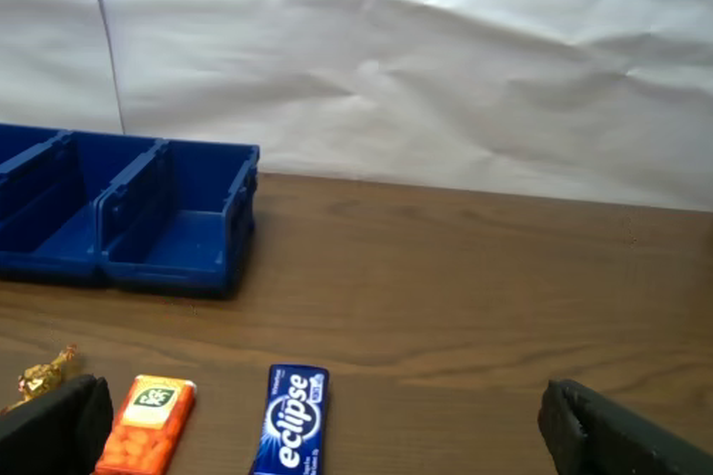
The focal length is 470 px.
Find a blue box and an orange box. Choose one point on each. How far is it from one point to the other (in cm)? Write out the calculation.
Blue box: at (291, 421), depth ≈ 26.2 cm
Orange box: at (146, 413), depth ≈ 26.4 cm
Gap across the image ≈ 8.3 cm
Depth gap = 26.4 - 26.2 = 0.2 cm
Distance = sqrt(gap across the image^2 + depth gap^2) = sqrt(8.3^2 + 0.2^2) = 8.3 cm
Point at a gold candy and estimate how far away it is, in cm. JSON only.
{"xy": [47, 379], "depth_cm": 28.4}
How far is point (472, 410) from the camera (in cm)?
30.8
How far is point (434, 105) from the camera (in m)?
0.554
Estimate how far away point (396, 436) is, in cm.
28.6
